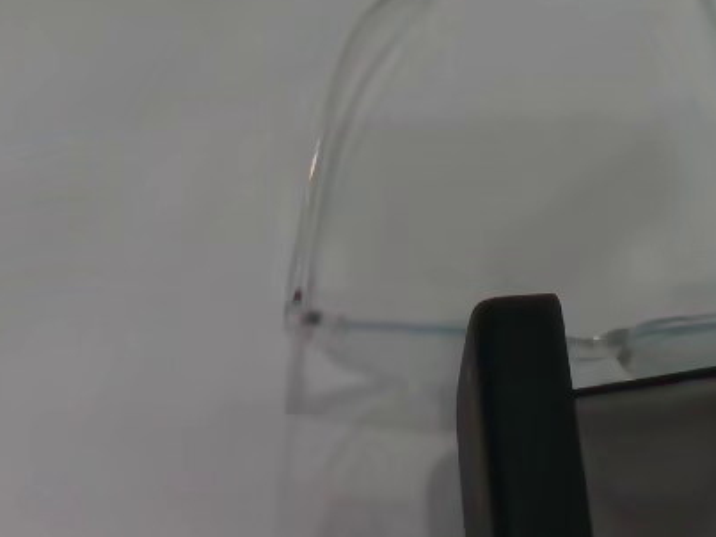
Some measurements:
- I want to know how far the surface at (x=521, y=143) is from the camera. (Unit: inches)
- Close to 12.9 in.
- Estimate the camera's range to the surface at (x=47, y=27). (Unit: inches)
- I'd say 16.0 in.
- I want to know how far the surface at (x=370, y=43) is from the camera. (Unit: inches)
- Roughly 14.2 in.
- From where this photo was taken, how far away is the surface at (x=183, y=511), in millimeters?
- The surface at (x=183, y=511) sits about 313 mm away.
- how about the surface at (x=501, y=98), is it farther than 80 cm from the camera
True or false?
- False.
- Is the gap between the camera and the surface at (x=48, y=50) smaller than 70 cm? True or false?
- True.
